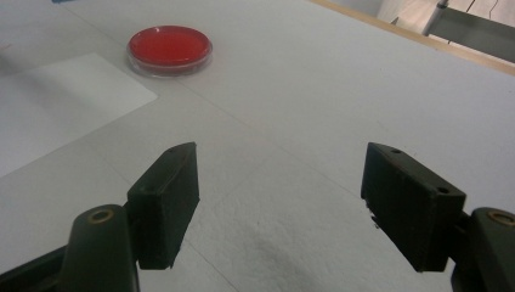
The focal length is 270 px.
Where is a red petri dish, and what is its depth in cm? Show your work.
Pixel: (169, 49)
Edges: (128, 51), (210, 51)
Apparent size = 210 - 128 = 82 px
Physical size ≈ 7.4 cm
Distance from the camera = focal length * physical size / apparent size = 270 * 7.4 / 82 = 24.4 cm
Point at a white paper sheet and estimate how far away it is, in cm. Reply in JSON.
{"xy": [64, 97], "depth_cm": 20.6}
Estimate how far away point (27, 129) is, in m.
0.18
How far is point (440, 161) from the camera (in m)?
0.20
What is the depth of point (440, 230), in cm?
6.4
